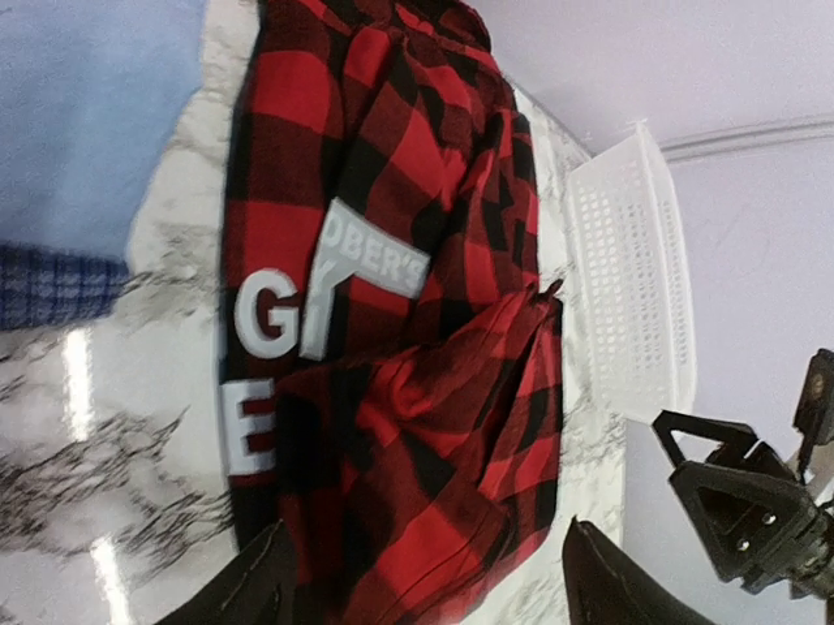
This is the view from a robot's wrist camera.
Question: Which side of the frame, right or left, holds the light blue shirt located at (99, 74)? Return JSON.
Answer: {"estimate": "left"}

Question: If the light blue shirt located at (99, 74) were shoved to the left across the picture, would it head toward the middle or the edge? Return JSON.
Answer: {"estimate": "the edge"}

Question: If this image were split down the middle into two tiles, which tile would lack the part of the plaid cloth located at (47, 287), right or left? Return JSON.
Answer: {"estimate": "right"}

